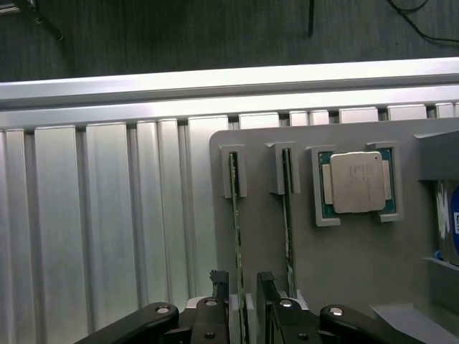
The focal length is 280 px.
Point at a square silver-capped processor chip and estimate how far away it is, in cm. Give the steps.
Position in the image: (357, 175)
Edge pixels: (355, 152), (360, 212)
Apparent size = sqrt((360 - 355)^2 + (212 - 152)^2) = 60 px
Actual size: about 4.4 cm
Depth = focal length * actual size / apparent size = 280 * 4.4 / 60 = 20.5 cm
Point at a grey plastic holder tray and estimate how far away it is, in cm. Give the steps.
Position in the image: (359, 263)
Edge pixels: (216, 225), (435, 214)
Apparent size = sqrt((435 - 216)^2 + (225 - 214)^2) = 219 px
Actual size: about 17.0 cm
Depth = focal length * actual size / apparent size = 280 * 17.0 / 219 = 21.7 cm
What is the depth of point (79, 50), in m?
1.058
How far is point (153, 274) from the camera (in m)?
0.216
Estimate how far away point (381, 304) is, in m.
0.214
